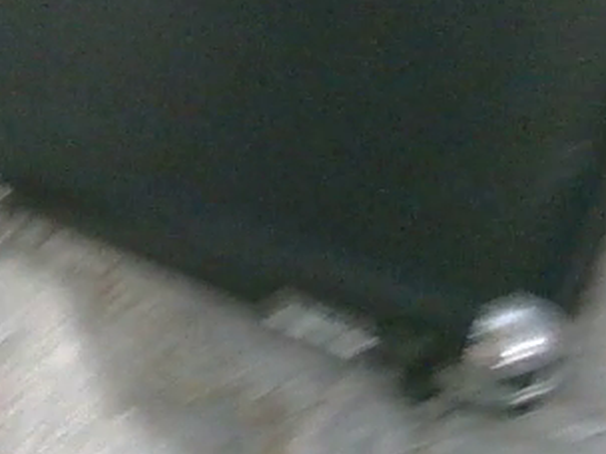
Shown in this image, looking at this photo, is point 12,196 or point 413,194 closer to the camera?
point 413,194

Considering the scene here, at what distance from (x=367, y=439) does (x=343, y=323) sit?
5.1 cm

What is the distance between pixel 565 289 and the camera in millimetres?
209

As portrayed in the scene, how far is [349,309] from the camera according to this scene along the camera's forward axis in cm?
22.5

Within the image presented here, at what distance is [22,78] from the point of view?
297 millimetres

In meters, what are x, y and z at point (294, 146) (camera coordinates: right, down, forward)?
(-0.003, -0.025, 0.246)

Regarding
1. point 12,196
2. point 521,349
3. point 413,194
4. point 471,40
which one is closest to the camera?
point 521,349

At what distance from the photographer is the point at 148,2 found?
29.9 centimetres

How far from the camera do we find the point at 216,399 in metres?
0.280

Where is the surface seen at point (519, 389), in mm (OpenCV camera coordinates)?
(58, 44, 217)

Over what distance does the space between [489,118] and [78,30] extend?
16.4 centimetres

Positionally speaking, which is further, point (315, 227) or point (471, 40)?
point (471, 40)

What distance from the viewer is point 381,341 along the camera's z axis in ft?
0.745

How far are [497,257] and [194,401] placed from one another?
0.129m

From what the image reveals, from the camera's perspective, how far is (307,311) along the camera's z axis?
239 mm

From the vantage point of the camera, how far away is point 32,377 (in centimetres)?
30.4

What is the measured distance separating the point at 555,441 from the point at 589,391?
0.019 m

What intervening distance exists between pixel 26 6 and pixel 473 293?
0.224m

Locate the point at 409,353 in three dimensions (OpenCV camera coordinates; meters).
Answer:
(0.029, 0.035, 0.221)

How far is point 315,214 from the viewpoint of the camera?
0.757 feet

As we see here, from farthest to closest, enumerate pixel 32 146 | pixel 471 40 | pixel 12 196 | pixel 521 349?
1. pixel 12 196
2. pixel 32 146
3. pixel 471 40
4. pixel 521 349

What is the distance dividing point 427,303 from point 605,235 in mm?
57

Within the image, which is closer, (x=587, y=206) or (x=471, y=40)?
(x=587, y=206)
